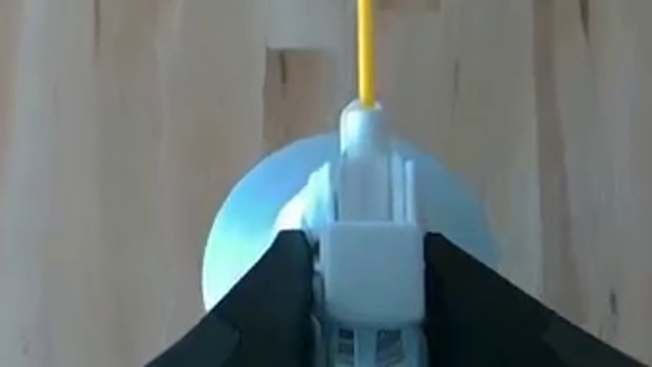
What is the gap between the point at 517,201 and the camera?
311 millimetres

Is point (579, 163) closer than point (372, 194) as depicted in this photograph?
No

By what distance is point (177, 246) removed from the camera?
314mm

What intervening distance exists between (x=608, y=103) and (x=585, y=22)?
4.3 cm

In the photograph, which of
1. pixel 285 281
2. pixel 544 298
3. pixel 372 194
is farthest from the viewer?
pixel 544 298

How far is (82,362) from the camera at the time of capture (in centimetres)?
31.1

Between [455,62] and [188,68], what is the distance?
0.450ft

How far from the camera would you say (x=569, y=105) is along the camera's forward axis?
315 millimetres

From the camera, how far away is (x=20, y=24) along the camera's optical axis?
328 mm

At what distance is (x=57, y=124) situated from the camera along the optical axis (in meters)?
0.32

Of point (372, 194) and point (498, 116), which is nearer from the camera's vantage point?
point (372, 194)

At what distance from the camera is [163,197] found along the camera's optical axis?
316 millimetres

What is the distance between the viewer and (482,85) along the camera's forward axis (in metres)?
0.32

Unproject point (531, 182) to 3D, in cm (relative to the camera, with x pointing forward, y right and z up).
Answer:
(31.2, 10.0, 0.1)

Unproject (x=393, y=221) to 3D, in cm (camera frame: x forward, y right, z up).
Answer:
(10.5, 1.1, -0.6)

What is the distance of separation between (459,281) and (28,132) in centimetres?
29.6

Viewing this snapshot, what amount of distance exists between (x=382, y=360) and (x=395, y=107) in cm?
23.4

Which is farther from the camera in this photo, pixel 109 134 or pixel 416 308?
pixel 109 134

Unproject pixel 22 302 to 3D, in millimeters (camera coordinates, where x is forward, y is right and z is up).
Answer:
(314, -155, -61)

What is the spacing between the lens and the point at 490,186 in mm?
312

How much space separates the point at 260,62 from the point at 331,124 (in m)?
0.05

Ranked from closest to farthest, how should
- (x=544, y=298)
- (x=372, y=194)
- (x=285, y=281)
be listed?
1. (x=285, y=281)
2. (x=372, y=194)
3. (x=544, y=298)

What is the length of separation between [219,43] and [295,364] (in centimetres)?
26.7
